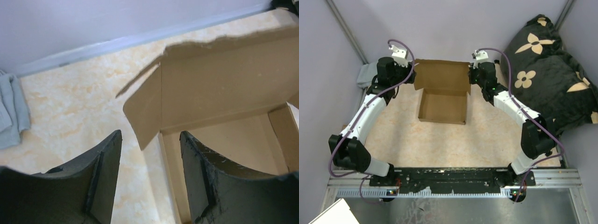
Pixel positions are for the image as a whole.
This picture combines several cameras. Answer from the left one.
How far must the end effector move forward until its tips are level with the grey cloth at [12, 112]? I need it in mm. Return JSON.
Answer:
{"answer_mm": 178}
How much lateral travel brings the tool tip in line with the grey cloth at [12, 112]? I need it in mm. Return JSON. Count right as positive.
Answer:
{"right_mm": -320}
